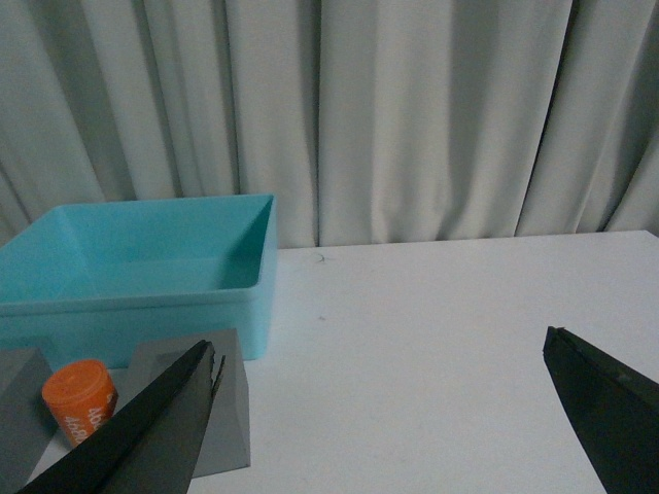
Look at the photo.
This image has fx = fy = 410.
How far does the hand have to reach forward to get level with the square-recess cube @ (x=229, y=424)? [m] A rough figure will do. 0.13 meters
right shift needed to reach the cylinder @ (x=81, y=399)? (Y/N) N
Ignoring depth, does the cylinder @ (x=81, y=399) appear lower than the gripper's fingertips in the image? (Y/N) Y
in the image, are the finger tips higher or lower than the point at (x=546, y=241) lower
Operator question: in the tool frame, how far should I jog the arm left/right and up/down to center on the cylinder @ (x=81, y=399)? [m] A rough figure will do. 0.20 meters left, then 0.19 meters down
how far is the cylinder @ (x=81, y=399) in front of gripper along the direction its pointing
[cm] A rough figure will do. 14 centimeters
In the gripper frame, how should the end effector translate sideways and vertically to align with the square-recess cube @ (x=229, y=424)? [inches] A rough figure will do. 3 inches left, then 8 inches down
